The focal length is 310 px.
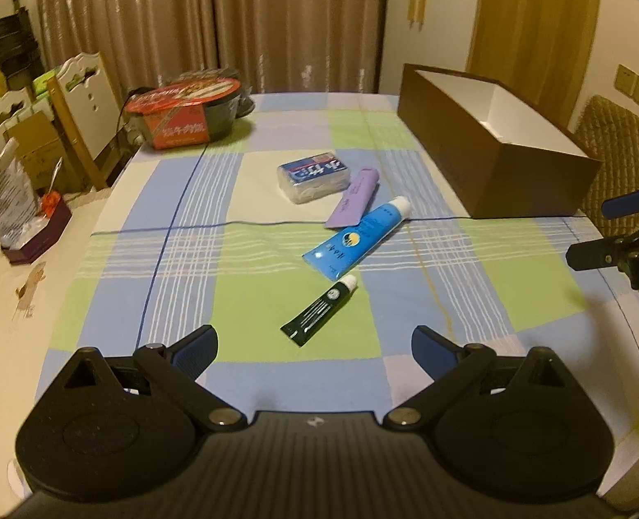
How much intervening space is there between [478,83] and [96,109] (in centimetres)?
123.6

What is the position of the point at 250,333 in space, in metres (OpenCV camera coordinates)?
(-0.060, 0.065, 0.257)

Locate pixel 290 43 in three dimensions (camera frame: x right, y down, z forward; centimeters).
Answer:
(-14.1, -106.5, 124.0)

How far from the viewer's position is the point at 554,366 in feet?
0.221

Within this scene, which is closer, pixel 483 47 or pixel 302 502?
pixel 302 502

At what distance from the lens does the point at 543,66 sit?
60.2 cm

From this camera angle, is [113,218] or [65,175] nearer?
[113,218]

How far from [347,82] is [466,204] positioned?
4.338 feet

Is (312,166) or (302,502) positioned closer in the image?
(302,502)

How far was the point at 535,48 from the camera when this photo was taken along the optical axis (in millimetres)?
561

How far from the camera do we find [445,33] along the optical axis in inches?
27.37

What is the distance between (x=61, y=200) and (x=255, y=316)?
92.1 centimetres

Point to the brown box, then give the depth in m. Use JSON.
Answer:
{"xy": [491, 155], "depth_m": 0.306}

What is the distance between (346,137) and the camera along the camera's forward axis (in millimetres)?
500

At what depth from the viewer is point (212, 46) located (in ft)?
3.761

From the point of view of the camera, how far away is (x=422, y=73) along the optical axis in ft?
1.684

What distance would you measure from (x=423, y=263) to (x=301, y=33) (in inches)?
55.96

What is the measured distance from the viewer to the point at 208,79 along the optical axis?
0.467 metres
